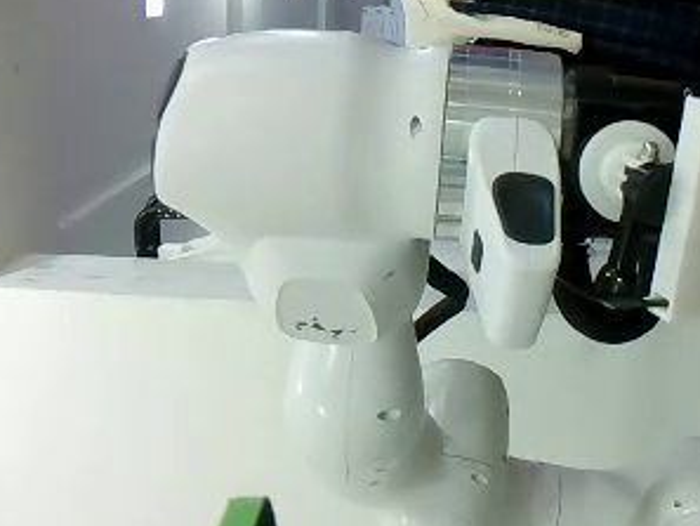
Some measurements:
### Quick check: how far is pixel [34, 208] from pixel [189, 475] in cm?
89 cm

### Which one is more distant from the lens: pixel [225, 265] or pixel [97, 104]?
Pixel [97, 104]

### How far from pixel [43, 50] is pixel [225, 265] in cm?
86 cm

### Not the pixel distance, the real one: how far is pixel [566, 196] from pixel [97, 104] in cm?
261 cm

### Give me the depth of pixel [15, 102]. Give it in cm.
221 cm

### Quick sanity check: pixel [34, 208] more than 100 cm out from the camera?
Yes

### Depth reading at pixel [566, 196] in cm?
32 cm

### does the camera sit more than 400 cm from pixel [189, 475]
No

